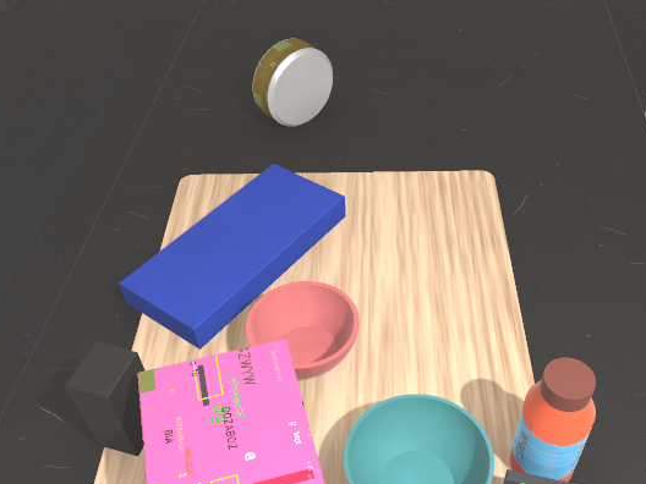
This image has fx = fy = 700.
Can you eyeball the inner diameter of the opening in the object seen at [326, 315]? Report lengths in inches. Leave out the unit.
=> 3
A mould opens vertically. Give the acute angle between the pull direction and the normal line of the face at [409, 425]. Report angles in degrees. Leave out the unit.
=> 56
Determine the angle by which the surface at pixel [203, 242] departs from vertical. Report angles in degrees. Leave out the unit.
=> 90
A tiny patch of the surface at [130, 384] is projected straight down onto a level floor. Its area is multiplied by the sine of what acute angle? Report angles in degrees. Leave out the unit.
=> 0
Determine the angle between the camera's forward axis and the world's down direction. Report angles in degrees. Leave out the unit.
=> 47
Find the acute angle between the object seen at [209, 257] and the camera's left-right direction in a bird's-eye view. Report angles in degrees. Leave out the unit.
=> 52
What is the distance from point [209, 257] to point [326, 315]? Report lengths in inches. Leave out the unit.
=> 5
